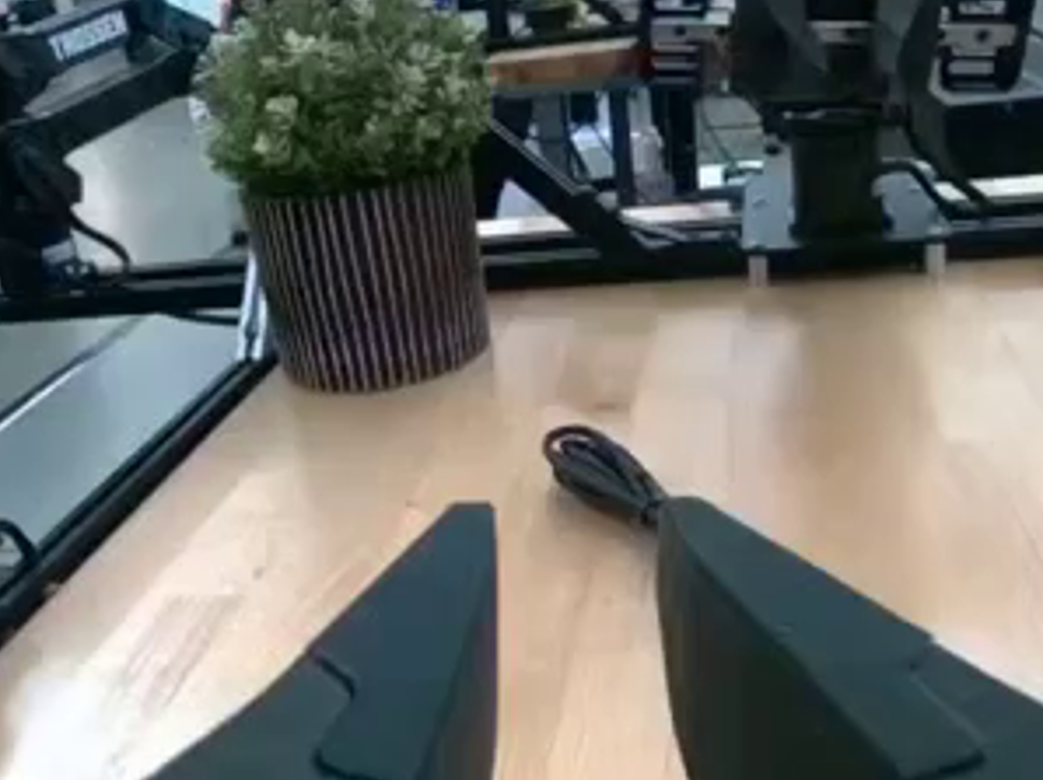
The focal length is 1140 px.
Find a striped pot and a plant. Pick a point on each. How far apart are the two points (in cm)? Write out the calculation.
Striped pot: at (369, 257), depth ≈ 59.2 cm
Plant: at (344, 82), depth ≈ 56.3 cm
Difference across the image ≈ 8.5 cm
Depth difference = 59.2 - 56.3 = 2.9 cm
Distance = √(difference across the image² + depth difference²) = √(8.5² + 2.9²) = 9.0 cm
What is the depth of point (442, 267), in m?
0.613
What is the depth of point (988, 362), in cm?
53.9
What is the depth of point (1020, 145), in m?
2.077
